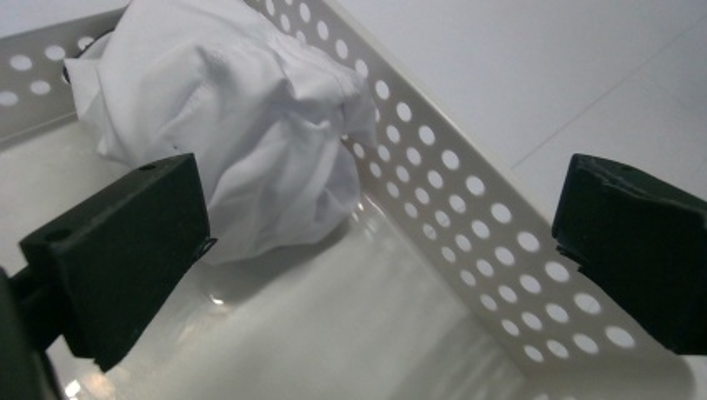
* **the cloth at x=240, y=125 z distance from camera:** 12 centimetres
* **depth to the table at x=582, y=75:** 32 centimetres
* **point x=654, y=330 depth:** 7 centimetres
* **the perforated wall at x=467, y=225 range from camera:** 16 centimetres
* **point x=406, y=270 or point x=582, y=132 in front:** point x=406, y=270
